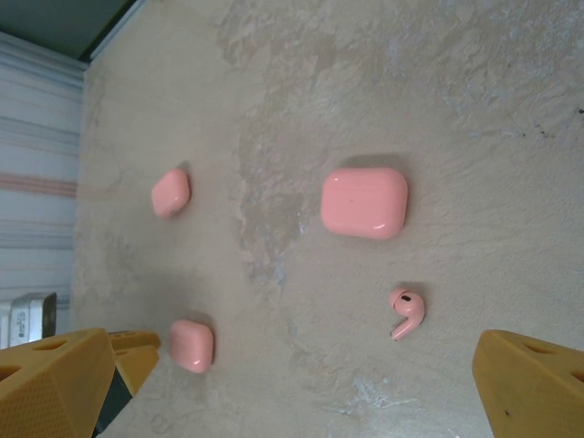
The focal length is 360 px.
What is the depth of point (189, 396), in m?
0.368
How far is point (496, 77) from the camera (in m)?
0.195
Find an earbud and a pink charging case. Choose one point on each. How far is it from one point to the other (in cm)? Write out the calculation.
Earbud: pixel (406, 303), depth: about 20.5 cm
Pink charging case: pixel (363, 201), depth: about 22.3 cm
Offset in the image plane: about 6.3 cm
Depth offset = 22.3 - 20.5 = 1.8 cm
Total distance = sqrt(offset in the image plane^2 + depth offset^2) = sqrt(6.3^2 + 1.8^2) = 6.6 cm
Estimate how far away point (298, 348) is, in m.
0.274
